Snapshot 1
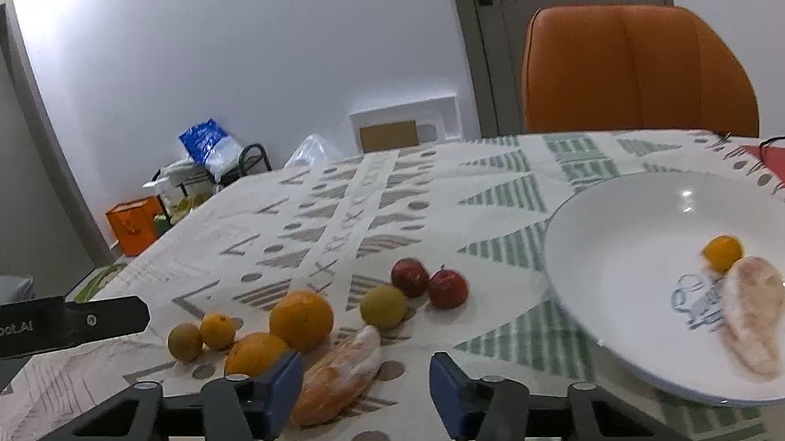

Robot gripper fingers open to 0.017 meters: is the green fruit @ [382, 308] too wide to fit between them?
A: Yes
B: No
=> A
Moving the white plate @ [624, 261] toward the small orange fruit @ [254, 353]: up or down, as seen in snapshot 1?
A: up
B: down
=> B
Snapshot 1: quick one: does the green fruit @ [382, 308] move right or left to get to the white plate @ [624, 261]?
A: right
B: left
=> A
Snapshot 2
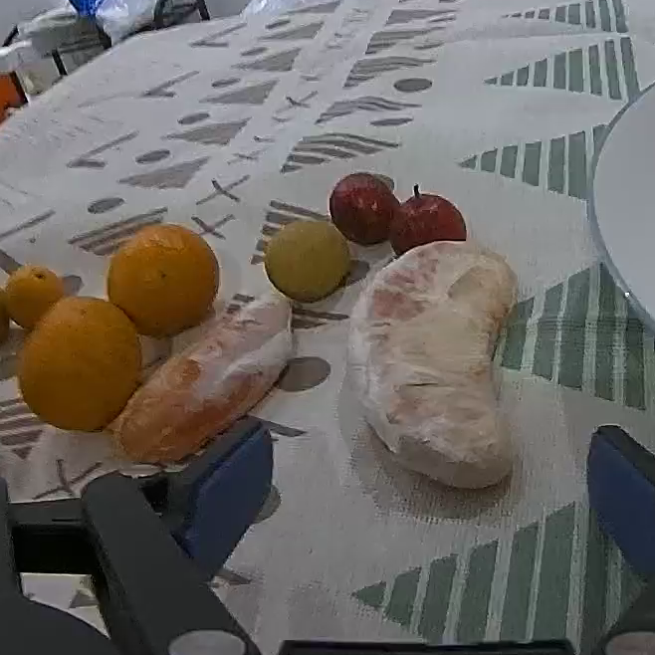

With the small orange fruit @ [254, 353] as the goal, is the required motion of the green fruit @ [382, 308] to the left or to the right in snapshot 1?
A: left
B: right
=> A
